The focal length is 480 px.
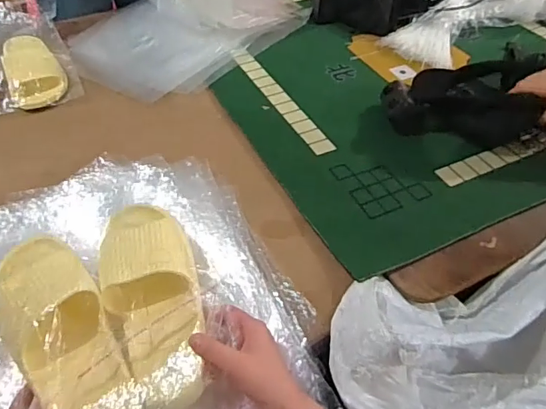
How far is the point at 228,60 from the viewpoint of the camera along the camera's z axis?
0.989 m

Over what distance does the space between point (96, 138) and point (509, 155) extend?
0.719 metres

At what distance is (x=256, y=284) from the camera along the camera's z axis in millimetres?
623

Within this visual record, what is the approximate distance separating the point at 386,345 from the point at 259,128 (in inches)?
17.89

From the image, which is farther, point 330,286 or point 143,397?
point 330,286

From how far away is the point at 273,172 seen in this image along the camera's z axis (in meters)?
0.799

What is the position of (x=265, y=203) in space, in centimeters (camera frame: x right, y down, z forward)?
(-1.2, -0.3, 75.0)

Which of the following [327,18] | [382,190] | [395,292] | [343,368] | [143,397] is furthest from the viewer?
[327,18]

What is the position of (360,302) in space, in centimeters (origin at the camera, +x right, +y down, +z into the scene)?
(10.6, 11.8, 59.5)

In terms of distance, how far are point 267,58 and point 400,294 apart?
23.18 inches

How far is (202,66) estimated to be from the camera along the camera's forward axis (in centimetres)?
97.3

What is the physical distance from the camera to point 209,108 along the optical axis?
2.927 ft

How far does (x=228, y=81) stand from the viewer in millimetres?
953

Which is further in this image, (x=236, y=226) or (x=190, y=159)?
(x=190, y=159)

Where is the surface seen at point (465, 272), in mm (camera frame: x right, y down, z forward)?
(259, 90, 658)

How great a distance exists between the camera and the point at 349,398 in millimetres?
563

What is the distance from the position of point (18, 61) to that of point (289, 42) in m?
0.562

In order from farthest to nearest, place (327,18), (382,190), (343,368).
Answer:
(327,18) → (382,190) → (343,368)

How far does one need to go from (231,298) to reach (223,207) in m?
0.147

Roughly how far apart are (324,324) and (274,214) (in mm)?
192

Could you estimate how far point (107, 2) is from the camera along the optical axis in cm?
125.9

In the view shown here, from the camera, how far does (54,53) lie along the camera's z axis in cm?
97.6

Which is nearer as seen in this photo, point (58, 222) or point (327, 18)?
point (58, 222)
